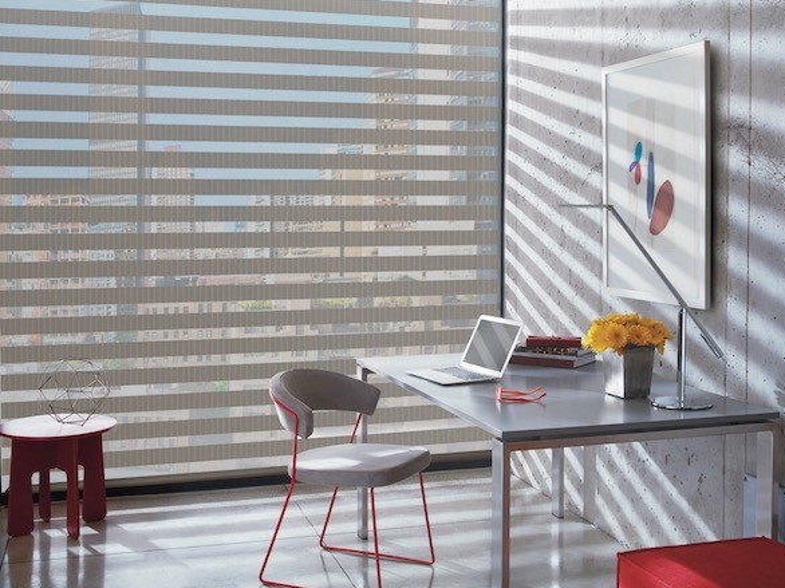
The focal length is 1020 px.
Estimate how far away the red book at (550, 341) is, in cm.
407.8
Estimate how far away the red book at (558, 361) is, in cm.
399.6
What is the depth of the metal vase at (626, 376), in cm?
332.6
